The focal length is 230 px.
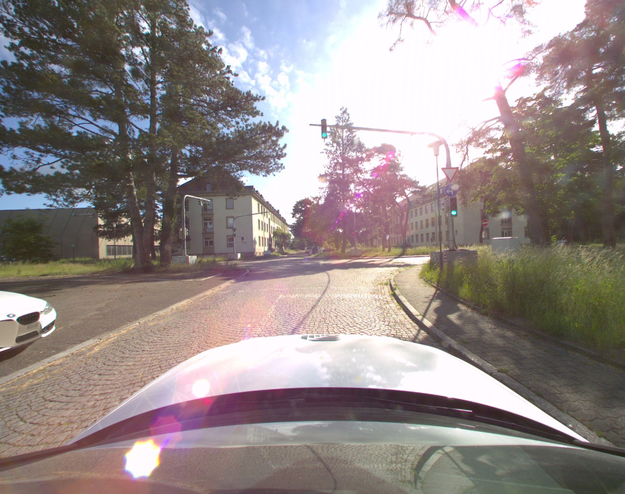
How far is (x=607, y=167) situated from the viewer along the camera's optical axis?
46.9ft

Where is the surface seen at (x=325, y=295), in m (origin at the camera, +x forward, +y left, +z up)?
(7.44, -0.29, -1.56)

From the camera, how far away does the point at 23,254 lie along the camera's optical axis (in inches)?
1172

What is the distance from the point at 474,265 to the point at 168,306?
9.31m

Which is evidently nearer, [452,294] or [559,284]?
[559,284]

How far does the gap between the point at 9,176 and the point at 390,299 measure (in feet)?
53.2

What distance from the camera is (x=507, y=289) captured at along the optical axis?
466 centimetres

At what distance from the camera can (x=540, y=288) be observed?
4.56 meters

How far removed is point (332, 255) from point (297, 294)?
27669 millimetres

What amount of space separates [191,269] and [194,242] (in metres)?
30.9

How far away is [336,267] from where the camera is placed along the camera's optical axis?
17389mm

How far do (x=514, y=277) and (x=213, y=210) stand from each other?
149ft

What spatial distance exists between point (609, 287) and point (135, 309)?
32.2 ft

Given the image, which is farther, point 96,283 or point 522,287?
point 96,283

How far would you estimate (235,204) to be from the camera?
43.6m

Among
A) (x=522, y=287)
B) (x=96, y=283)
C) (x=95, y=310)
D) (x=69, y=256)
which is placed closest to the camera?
(x=522, y=287)

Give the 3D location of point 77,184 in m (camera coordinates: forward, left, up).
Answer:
(10.12, 10.38, 2.60)

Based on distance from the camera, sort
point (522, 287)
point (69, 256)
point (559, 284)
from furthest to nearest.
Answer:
1. point (69, 256)
2. point (522, 287)
3. point (559, 284)

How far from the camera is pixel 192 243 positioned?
142ft

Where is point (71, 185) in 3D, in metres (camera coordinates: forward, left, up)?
(10.00, 10.50, 2.55)

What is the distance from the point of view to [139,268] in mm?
15619

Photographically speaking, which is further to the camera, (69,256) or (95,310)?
(69,256)

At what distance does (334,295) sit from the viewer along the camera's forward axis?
7507mm
